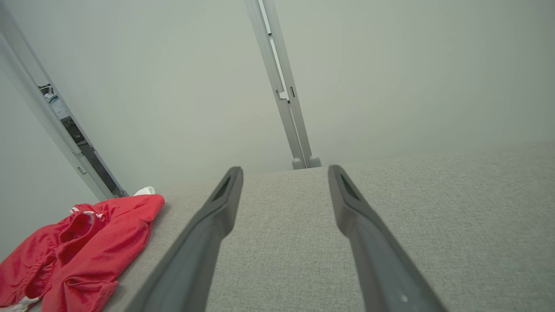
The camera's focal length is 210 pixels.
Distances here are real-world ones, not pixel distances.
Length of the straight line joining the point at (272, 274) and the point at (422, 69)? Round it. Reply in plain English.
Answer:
Approximately 0.66 metres.
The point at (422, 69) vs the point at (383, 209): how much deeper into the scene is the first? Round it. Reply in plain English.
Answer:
The point at (422, 69) sits 0.30 metres further back.
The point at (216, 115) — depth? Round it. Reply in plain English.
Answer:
0.83 metres, roughly.
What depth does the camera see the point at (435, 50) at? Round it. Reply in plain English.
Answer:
Somewhere near 0.57 metres.
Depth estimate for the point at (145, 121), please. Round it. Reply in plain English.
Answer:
Looks like 0.92 metres.
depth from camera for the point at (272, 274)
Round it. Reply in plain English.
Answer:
Around 0.25 metres.
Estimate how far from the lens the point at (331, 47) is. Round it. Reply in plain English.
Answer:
The point at (331, 47) sits about 0.63 metres away.
